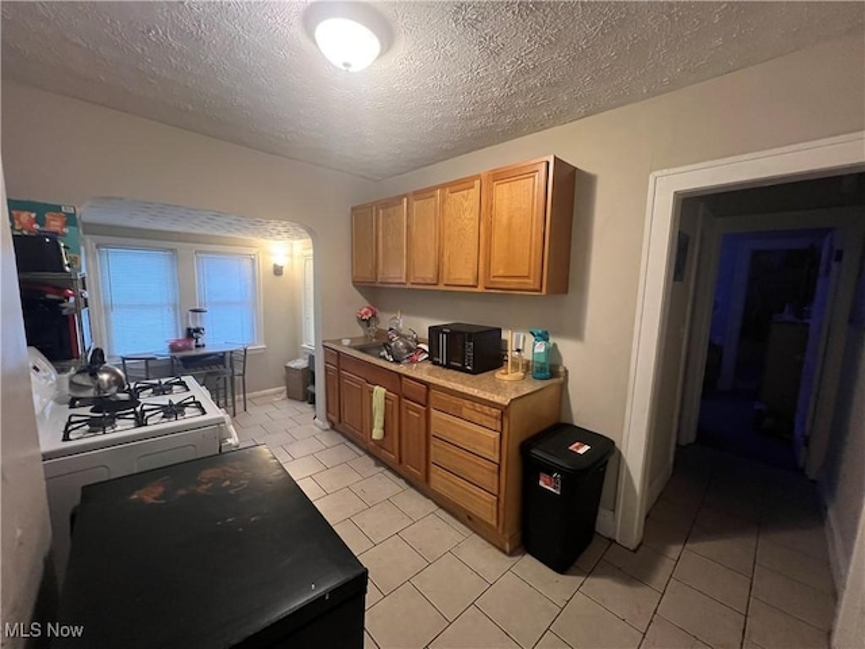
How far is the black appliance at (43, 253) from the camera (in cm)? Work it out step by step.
Opposite edges: (15, 254), (65, 254)
True span ≈ 25.2 cm
Span in pixels = 65 − 15 = 50 px
Focal length ≈ 340 px
Distance = focal length × true span ÷ span in pixels = 340 × 25.2 ÷ 50 = 171.4 cm
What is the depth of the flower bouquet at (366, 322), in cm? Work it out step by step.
Opposite edges: (359, 309), (375, 338)
True span ≈ 35.0 cm
Span in pixels = √((375 − 359)² + (338 − 309)²) = 33 px
Distance = focal length × true span ÷ span in pixels = 340 × 35.0 ÷ 33 = 360.6 cm
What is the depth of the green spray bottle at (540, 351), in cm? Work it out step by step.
Opposite edges: (540, 329), (542, 379)
True span ≈ 32.7 cm
Span in pixels = √((542 − 540)² + (379 − 329)²) = 50 px
Distance = focal length × true span ÷ span in pixels = 340 × 32.7 ÷ 50 = 222.4 cm
